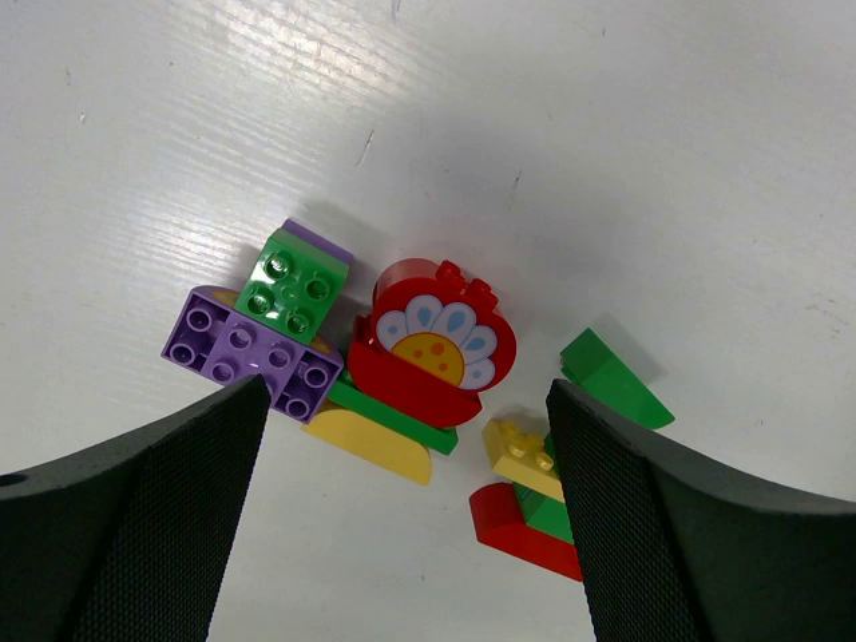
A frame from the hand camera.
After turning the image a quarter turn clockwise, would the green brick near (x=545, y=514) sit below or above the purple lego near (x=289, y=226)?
below
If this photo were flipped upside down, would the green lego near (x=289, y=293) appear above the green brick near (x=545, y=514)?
no
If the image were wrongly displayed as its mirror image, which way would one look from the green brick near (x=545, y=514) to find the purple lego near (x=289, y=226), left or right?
right
